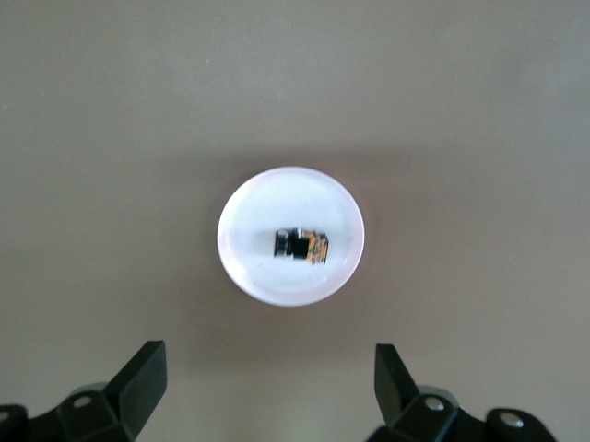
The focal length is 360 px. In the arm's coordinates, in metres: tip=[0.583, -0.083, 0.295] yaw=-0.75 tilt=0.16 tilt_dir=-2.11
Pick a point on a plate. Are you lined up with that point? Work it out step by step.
Plate: pixel (283, 198)
Spot straight below the gripper: (278, 206)
Error right in the picture ≈ 0.006 m
Error up in the picture ≈ 0.011 m
Picture right, in the arm's axes = (cos(yaw), sin(yaw)) = (cos(-0.75), sin(-0.75)) = (0.732, -0.682)
Picture up, in the arm's axes = (-sin(yaw), cos(yaw)) = (0.682, 0.732)
Move = error right × picture right + error up × picture up = 0.006 × (0.732, -0.682) + 0.011 × (0.682, 0.732) = (0.012, 0.004) m
Goal = tip + move = (0.583, -0.083) + (0.012, 0.004) = (0.595, -0.079) m
Length of the move = √(0.012² + 0.004²) = 0.013 m
Lined up (within 0.02 m)? 0.013 < 0.02, so yes
